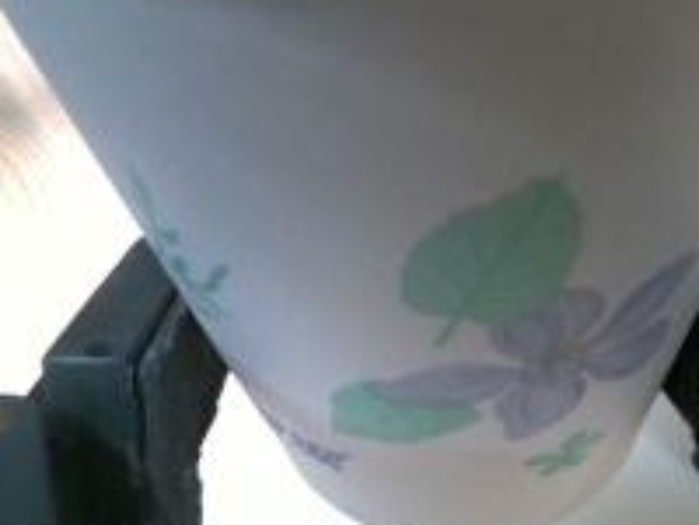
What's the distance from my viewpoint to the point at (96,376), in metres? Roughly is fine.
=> 0.07 metres, roughly.
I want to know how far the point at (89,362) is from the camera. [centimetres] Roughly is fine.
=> I'd estimate 7 centimetres.
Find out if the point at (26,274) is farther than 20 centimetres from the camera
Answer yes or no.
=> yes
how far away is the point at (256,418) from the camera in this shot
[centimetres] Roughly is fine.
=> 20 centimetres.
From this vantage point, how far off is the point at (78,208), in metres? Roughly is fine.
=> That's 0.27 metres.
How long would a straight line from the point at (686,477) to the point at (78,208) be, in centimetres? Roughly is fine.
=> roughly 21 centimetres
